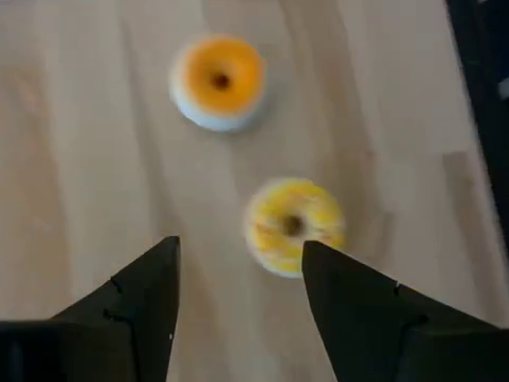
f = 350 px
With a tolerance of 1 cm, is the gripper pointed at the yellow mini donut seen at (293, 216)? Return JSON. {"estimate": false}
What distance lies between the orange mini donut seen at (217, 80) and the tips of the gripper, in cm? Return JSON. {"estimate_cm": 10.0}
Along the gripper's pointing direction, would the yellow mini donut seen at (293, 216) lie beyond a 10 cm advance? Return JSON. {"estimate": false}
